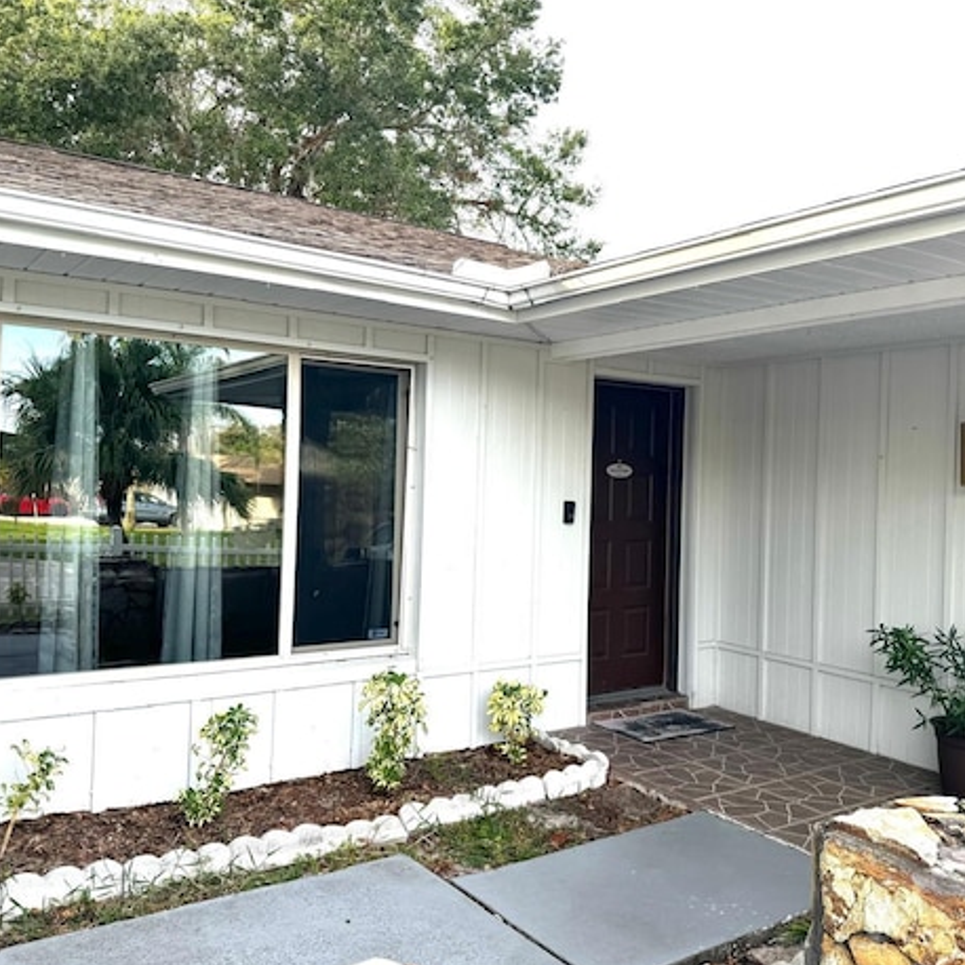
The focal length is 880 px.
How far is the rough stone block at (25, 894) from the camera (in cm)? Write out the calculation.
Opposite edges: (3, 886), (48, 886)
True size ~ 16.0 cm
Apparent size = 48 - 3 = 45 px
Distance from the camera = focal length * true size / apparent size = 880 * 16.0 / 45 = 312.9 cm
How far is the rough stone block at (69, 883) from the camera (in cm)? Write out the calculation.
Opposite edges: (53, 892), (87, 882)
True size ~ 13.2 cm
Apparent size = sqrt((87 - 53)**2 + (892 - 882)**2) = 35 px
Distance from the camera = focal length * true size / apparent size = 880 * 13.2 / 35 = 331.9 cm
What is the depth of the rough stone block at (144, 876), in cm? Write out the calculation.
Opposite edges: (142, 854), (142, 891)
True size ~ 13.9 cm
Apparent size = 891 - 854 = 37 px
Distance from the camera = focal length * true size / apparent size = 880 * 13.9 / 37 = 330.6 cm
